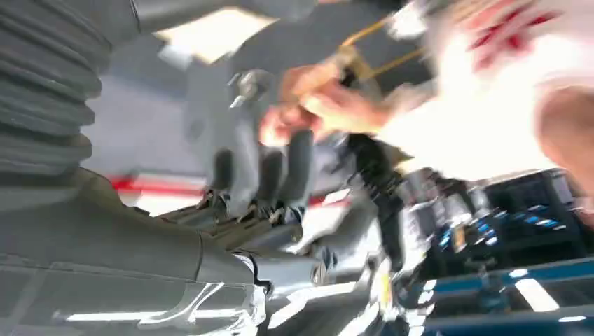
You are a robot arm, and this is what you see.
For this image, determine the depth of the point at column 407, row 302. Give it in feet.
6 ft
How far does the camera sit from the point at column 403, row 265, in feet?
6 ft
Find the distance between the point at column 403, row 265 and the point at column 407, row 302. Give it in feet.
1 ft
